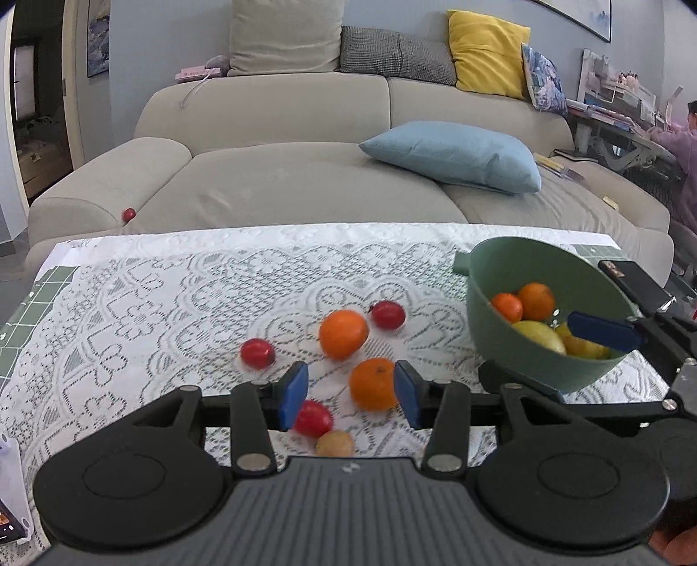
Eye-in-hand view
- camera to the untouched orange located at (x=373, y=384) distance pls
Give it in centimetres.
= 23.8
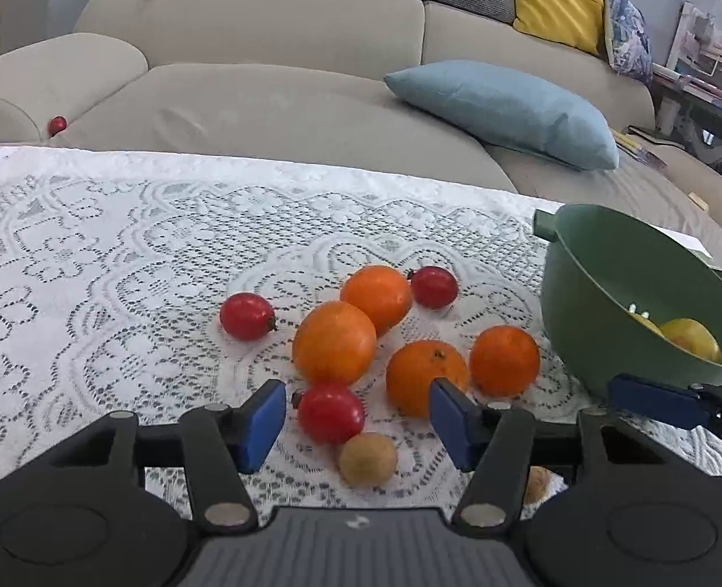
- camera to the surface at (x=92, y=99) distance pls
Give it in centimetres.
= 63.4
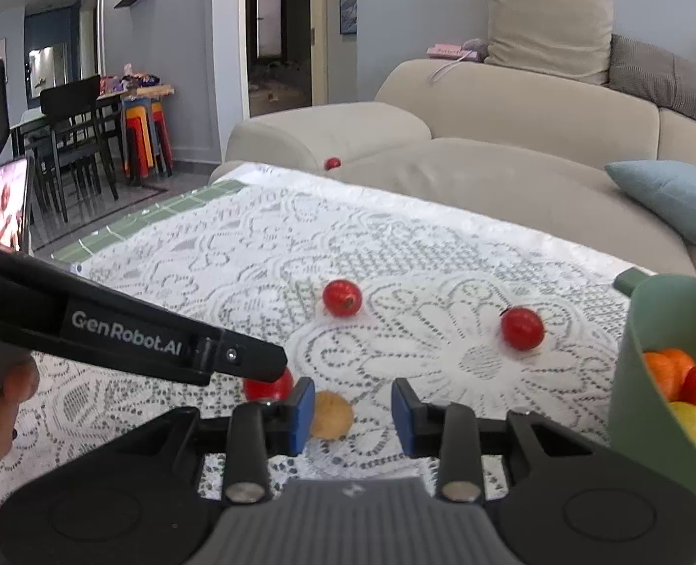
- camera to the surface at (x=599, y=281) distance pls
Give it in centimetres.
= 32.6
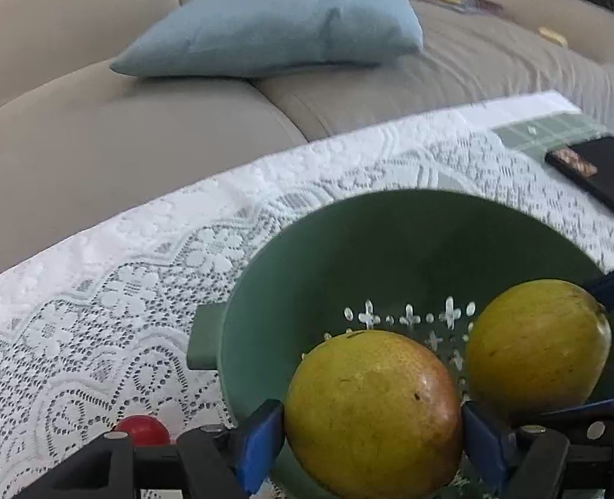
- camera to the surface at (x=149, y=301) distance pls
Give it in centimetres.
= 32.0
